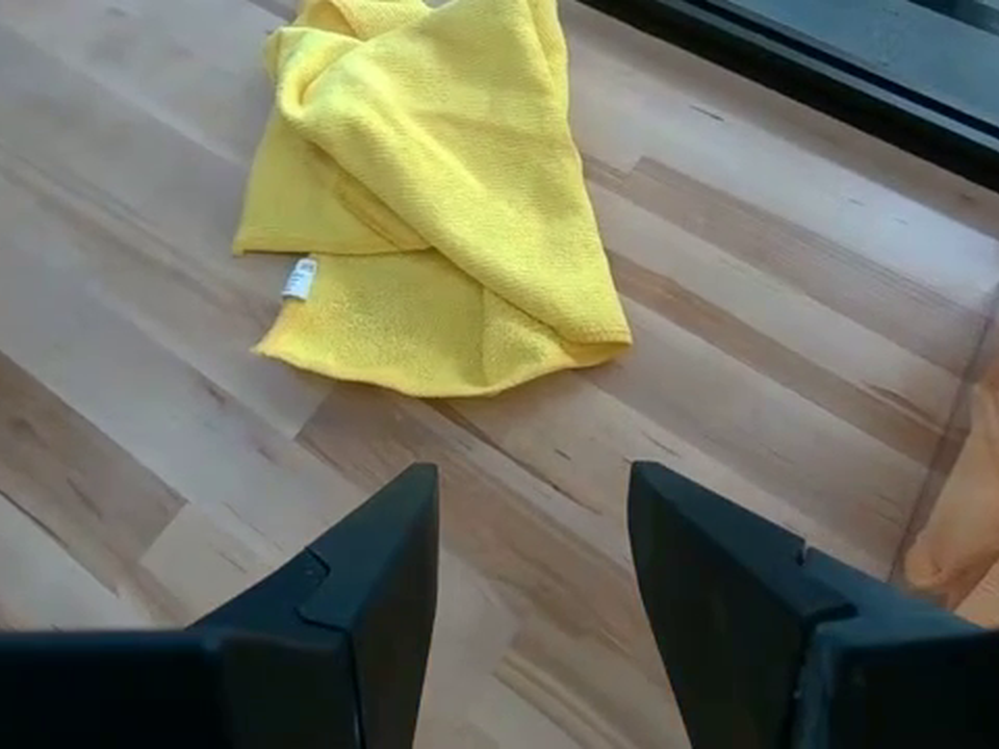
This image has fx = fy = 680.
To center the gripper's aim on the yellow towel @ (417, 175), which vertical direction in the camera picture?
Up
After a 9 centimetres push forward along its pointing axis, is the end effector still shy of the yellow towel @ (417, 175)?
Yep
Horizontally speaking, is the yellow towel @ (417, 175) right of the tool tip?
Nope
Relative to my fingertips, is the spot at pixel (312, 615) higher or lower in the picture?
Lower
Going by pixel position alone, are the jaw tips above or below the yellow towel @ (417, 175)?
Below
